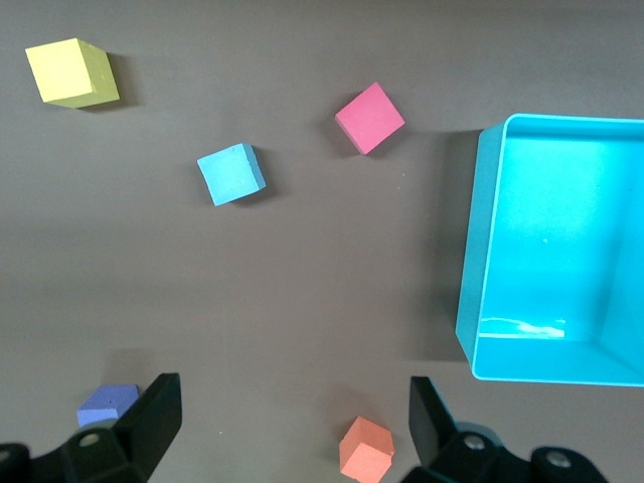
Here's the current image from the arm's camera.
<question>How far does the camera sit from the point at (603, 357) in cm?</question>
<answer>Around 53.0 centimetres</answer>
<question>Need the farther of the point at (34, 465) and the point at (290, 214) from the camera.</question>
<answer>The point at (290, 214)</answer>
<question>Depth of the point at (339, 223) from the viewer in cm?</question>
<answer>Around 54.6 centimetres</answer>
<question>So is the point at (96, 399) further from the camera than 29 centimetres, would you say? Write 1 for yes and 0 for no.</question>
<answer>1</answer>
<question>camera to the point at (598, 450) distance pls
(in cm)</question>
<answer>Around 62.1 centimetres</answer>
<question>In this picture, how far from the camera is the point at (163, 314) in cm?</question>
<answer>Around 57.9 centimetres</answer>
<question>How far is the point at (34, 465) away from the point at (598, 450) in cm?</question>
<answer>Around 78.2 centimetres</answer>
